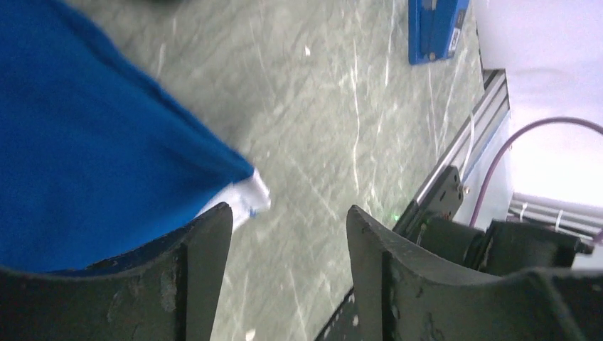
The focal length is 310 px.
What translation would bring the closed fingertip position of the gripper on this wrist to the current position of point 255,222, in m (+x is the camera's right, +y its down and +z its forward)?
(-0.026, 0.018, 0.069)

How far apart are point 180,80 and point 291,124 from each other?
8.2cm

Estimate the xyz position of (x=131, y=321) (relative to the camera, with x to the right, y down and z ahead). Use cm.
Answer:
(-3.5, 3.1, 6.2)

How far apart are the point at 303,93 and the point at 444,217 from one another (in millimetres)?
275

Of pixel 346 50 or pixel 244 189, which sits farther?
pixel 346 50

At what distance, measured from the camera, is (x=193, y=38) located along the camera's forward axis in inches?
6.65

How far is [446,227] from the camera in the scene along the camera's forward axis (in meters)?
0.34

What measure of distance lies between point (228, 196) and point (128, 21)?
10.4 cm

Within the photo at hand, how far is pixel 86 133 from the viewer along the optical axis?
13.6 cm

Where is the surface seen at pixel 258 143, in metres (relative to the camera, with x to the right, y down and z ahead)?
(-0.029, -0.019, 0.208)

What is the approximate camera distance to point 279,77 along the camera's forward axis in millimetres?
209

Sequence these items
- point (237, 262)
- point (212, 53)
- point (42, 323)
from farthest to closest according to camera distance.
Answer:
point (237, 262), point (212, 53), point (42, 323)

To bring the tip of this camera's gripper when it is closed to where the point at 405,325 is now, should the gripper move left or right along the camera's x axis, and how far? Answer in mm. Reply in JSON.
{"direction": "right", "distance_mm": 29}

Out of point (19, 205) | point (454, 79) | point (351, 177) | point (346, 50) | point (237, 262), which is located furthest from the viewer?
point (454, 79)

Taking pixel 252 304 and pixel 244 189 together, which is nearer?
pixel 244 189

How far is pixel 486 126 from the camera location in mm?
451

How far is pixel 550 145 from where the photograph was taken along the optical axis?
19.27 inches

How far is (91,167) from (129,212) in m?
0.03

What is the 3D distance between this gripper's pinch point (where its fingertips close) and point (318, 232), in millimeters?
120

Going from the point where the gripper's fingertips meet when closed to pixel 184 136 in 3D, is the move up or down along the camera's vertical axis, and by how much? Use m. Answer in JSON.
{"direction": "up", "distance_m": 0.036}

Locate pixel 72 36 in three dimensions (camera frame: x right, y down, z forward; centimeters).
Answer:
(-9.3, -5.6, 12.4)

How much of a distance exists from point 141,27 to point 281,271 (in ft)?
0.62

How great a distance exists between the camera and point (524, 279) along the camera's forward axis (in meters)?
0.04

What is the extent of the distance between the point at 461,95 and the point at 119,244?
401 millimetres

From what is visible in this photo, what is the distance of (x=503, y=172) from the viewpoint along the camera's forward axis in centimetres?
53.4

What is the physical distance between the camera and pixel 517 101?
482mm

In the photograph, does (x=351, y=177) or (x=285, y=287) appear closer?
(x=285, y=287)
